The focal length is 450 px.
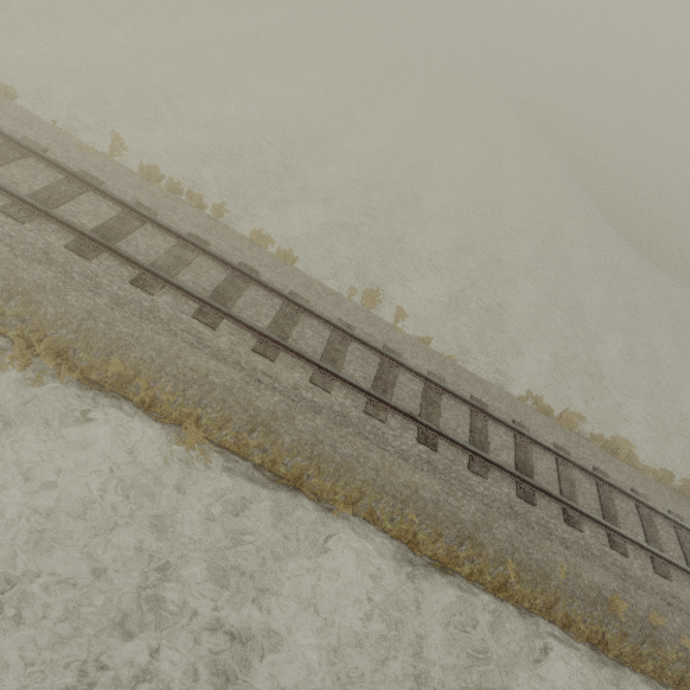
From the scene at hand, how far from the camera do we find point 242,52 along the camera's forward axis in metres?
24.9

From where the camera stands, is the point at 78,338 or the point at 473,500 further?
the point at 473,500

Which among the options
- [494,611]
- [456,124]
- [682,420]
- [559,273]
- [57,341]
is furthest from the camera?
[456,124]

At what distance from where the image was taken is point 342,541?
8.80 m

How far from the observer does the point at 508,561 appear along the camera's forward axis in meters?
9.43

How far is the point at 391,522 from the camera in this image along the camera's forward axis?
9.11 meters

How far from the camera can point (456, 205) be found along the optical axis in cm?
2425

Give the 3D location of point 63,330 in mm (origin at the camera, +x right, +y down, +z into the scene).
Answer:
(-5205, -261, 8339)

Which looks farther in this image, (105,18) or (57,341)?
(105,18)

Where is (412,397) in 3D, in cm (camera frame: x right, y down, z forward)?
(170, 131, 1106)

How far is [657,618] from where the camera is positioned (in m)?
9.90

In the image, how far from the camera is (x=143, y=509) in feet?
24.9

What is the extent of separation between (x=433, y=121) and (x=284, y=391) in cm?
3146

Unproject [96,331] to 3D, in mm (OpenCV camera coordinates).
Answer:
(-4669, -240, 8478)

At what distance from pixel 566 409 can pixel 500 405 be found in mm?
2862

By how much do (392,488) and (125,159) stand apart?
12.4 metres

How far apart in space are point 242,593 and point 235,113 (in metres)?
18.7

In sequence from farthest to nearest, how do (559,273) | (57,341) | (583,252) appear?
(583,252)
(559,273)
(57,341)

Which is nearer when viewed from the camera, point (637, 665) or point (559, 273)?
point (637, 665)

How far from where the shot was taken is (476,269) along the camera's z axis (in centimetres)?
1997

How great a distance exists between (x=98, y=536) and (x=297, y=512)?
342cm
